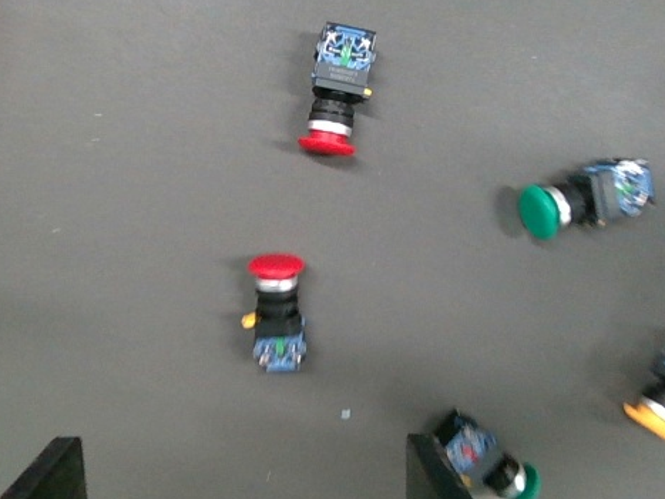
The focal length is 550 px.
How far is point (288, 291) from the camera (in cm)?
37.4
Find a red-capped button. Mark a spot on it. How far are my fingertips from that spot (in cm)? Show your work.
Where the fingertips would meet: pixel (247, 471), depth ≈ 16.4 cm
Red-capped button: pixel (269, 267), depth ≈ 37.2 cm
Forward = object depth - fingertip depth = 37.2 - 16.4 = 20.8 cm
Right of the fingertips ≈ 0.2 cm
Down from the fingertips ≈ -5.9 cm
Straight-line distance = √(forward² + right² + down²) = √(20.8² + 0.2² + (-5.9)²) = 21.6 cm
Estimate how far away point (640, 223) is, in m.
0.394
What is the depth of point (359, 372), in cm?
41.6
